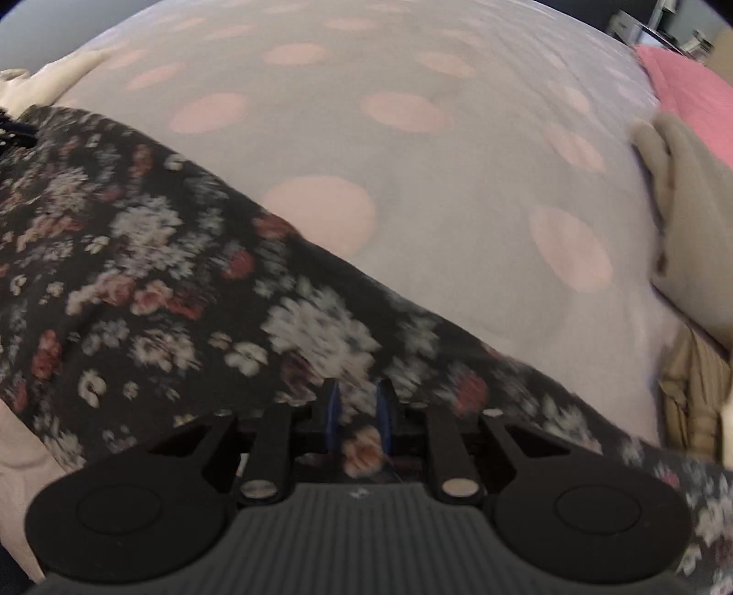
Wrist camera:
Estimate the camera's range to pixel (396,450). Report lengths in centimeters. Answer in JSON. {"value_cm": 8.9}
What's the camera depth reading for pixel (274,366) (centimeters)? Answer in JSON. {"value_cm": 15.6}
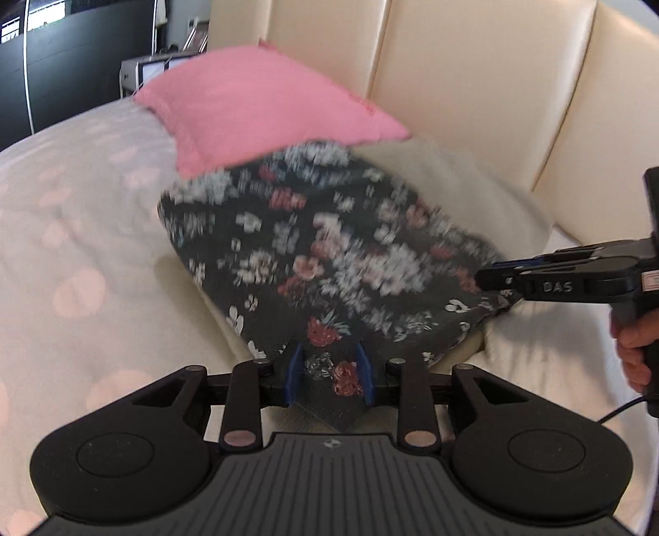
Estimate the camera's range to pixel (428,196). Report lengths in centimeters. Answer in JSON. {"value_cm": 32.0}
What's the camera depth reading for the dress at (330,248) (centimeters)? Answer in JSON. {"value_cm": 20.8}
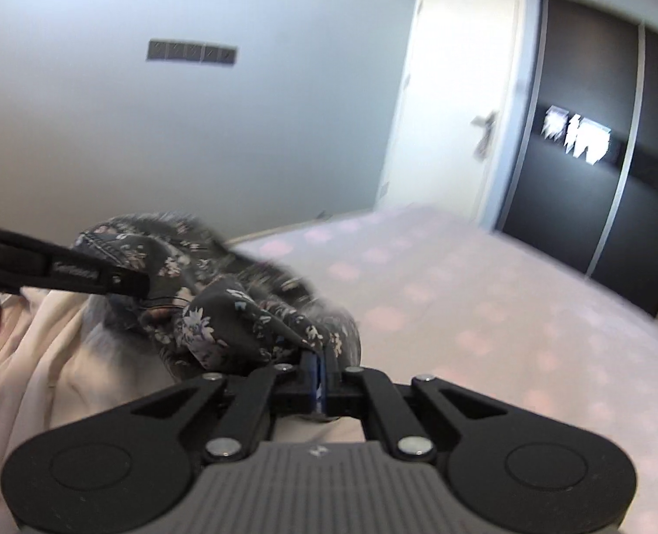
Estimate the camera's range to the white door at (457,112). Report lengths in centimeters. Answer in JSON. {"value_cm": 155.2}
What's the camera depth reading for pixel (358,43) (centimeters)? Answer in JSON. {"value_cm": 128.2}
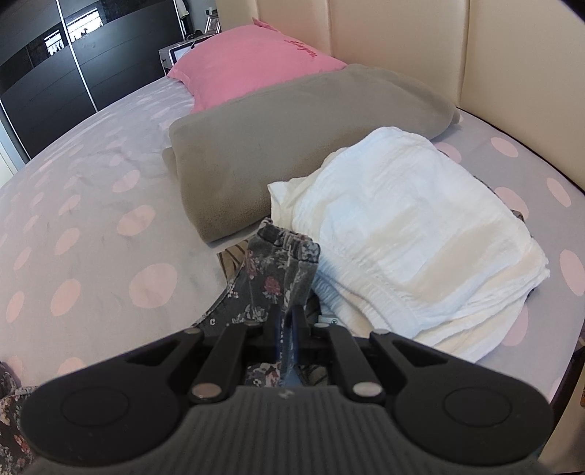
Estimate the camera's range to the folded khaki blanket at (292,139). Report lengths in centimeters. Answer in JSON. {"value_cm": 35.4}
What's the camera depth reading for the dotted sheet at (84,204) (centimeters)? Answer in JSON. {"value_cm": 46.0}
